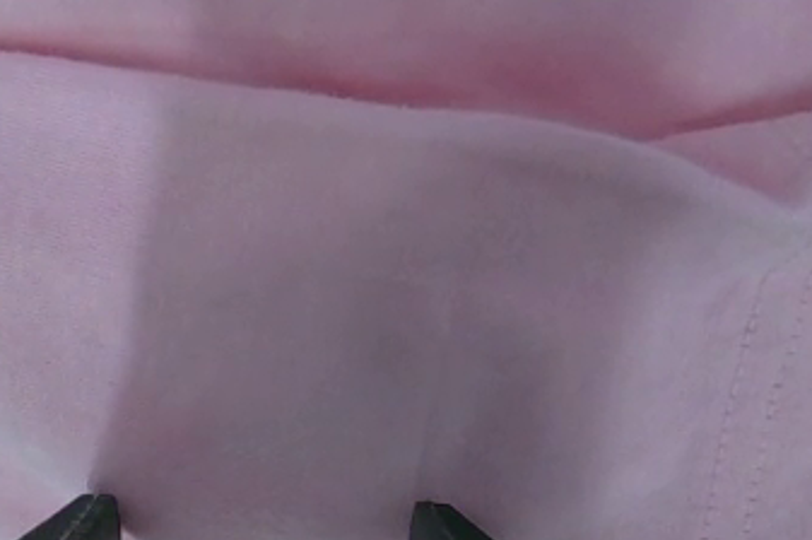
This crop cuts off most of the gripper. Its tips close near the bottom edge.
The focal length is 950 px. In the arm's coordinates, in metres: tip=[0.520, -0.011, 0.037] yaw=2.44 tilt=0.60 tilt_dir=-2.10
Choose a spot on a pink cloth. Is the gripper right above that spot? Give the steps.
Pink cloth: pixel (569, 184)
Spot straight below the gripper: (266, 496)
Offset right in the picture: about 0.045 m
Offset up in the picture: about 0.052 m
Picture right, in the arm's axes = (cos(yaw), sin(yaw)) = (cos(2.44), sin(2.44)) = (-0.764, 0.645)
Picture up, in the arm's axes = (-sin(yaw), cos(yaw)) = (-0.645, -0.764)
Move = offset right * picture right + offset up * picture up = 0.045 * (-0.764, 0.645) + 0.052 * (-0.645, -0.764) = (-0.068, -0.011) m
Goal = tip + move = (0.520, -0.011) + (-0.068, -0.011) = (0.452, -0.022) m
Distance to move = sqrt((-0.068)^2 + (-0.011)^2) = 0.069 m
Lined up (within 0.02 m)? 0.069 >= 0.02, so no
